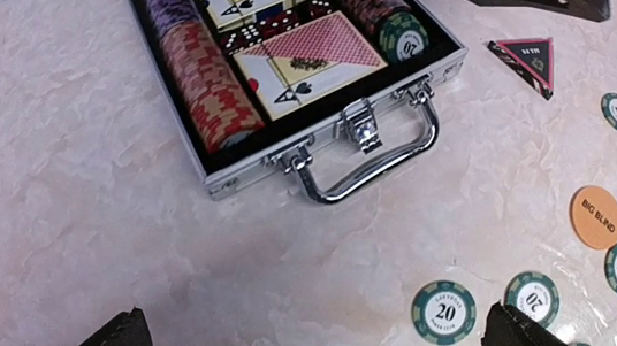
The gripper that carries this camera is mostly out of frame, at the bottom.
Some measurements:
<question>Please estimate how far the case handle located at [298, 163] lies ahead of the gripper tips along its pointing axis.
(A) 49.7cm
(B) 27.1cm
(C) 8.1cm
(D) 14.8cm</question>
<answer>D</answer>
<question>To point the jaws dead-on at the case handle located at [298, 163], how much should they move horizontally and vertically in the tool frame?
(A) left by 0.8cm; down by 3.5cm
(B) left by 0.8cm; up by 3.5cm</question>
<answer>A</answer>
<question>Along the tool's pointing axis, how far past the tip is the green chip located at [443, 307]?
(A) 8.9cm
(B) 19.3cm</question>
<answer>A</answer>
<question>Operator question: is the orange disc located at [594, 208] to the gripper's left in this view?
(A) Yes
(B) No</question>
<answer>B</answer>
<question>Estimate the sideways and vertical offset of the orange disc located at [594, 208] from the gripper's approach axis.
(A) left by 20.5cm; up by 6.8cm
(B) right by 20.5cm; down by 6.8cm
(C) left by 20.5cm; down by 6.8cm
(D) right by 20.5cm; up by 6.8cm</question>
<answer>B</answer>
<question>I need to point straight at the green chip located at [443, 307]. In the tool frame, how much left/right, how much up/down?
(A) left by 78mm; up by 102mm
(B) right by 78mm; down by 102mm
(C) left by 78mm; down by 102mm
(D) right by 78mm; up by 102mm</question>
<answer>B</answer>
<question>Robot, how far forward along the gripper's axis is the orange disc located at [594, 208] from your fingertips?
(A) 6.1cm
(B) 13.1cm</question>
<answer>B</answer>
